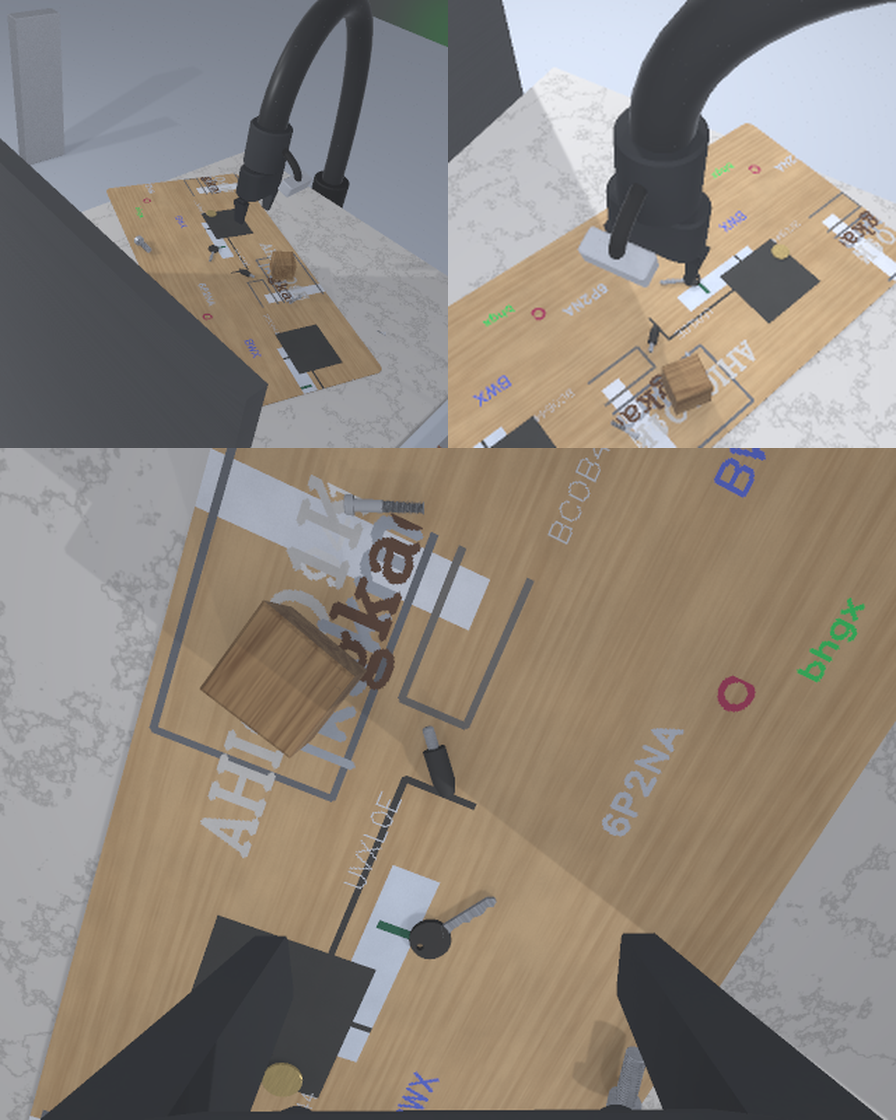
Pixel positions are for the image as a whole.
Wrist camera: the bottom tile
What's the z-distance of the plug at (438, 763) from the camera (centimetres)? about 23.7 centimetres
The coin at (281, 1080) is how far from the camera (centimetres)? about 29.6 centimetres
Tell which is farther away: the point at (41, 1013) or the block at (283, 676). the point at (41, 1013)
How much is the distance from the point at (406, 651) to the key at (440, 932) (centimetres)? about 14.5 centimetres
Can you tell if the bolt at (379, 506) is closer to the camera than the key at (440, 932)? yes
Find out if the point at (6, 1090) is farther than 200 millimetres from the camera yes
